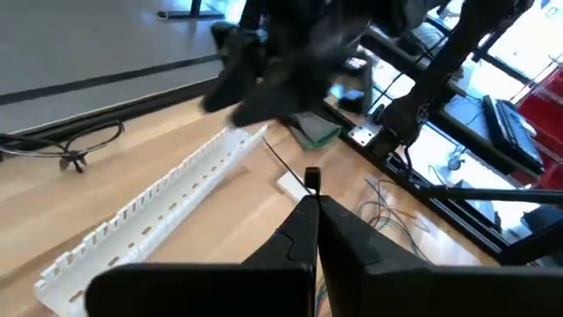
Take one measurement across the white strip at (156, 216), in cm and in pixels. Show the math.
Physical span ~ 6.5 cm
Edges: (137, 196), (170, 231)
Apparent span = sqrt((170 - 137)**2 + (231 - 196)**2) = 48 px
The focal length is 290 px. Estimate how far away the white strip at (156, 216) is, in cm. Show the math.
Depth = focal length * physical span / apparent span = 290 * 6.5 / 48 = 39.3 cm
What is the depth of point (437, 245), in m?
0.592
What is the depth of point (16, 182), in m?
0.362
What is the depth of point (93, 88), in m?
1.776
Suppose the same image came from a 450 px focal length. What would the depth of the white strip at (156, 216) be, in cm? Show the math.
Depth = focal length * physical span / apparent span = 450 * 6.5 / 48 = 60.9 cm
